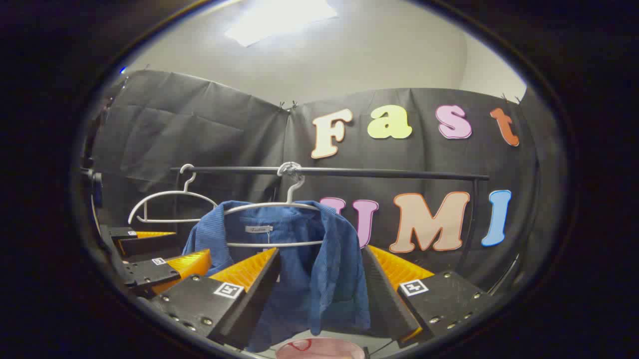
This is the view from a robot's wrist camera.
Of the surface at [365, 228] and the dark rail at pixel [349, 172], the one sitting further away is the surface at [365, 228].
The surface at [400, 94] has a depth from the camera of 0.705 meters.
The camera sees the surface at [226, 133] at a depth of 0.730 meters.
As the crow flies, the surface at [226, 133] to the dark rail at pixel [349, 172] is 0.766 meters.
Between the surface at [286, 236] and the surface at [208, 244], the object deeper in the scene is the surface at [286, 236].
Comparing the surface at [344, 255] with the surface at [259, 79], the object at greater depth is the surface at [259, 79].
